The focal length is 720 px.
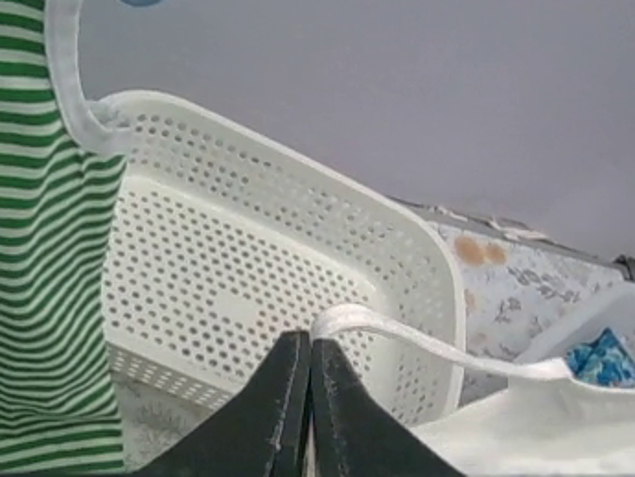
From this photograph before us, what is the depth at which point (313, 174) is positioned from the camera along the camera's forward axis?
0.648 meters

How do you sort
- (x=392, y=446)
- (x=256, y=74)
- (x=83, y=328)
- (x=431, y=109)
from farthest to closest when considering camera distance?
(x=431, y=109)
(x=256, y=74)
(x=83, y=328)
(x=392, y=446)

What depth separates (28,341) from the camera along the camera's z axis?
0.335 m

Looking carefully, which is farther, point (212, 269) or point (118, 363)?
point (212, 269)

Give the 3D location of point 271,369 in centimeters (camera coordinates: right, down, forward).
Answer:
(-0.8, 2.2, 12.1)

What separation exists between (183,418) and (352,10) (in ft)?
1.218

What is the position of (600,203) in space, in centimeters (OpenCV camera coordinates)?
(34.4, -4.2, 87.7)

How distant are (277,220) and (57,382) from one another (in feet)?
1.117

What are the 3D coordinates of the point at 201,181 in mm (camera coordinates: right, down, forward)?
(-106, -52, 664)

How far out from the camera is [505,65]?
69.3 cm

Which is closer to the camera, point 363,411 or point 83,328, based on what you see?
point 363,411

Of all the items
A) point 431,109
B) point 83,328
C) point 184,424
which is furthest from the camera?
point 431,109

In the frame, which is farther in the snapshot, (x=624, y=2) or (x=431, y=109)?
(x=431, y=109)

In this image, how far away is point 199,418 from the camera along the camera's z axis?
0.561 m

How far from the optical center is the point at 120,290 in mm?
586

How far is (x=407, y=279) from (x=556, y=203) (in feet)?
0.931

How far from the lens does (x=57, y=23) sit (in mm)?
235

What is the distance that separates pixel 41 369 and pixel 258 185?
1.099 ft

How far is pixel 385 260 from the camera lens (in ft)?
2.289

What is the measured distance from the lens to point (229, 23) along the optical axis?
63.4 centimetres

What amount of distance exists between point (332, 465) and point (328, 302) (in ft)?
1.961

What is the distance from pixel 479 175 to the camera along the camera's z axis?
820 mm

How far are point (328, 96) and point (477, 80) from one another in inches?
5.73
